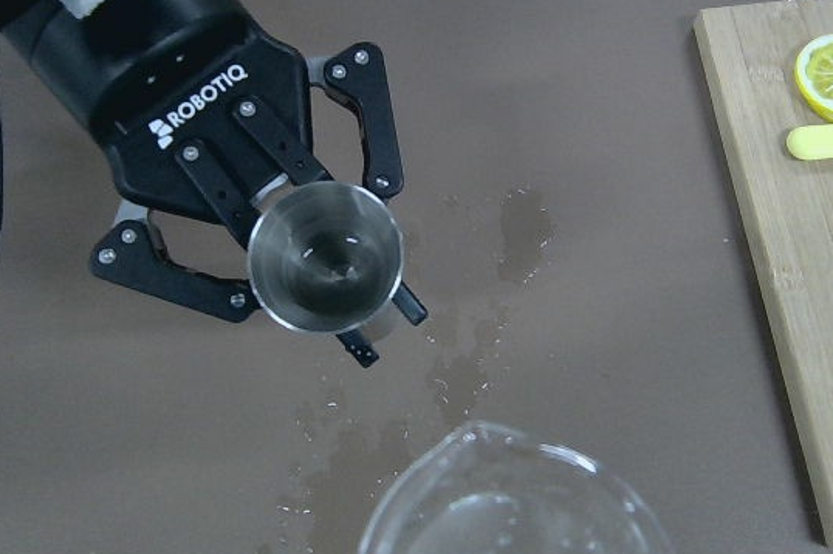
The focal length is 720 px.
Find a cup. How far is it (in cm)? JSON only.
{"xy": [514, 523], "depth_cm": 38.3}
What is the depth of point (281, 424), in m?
0.407
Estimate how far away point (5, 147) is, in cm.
46.9
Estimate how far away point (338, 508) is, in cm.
39.2
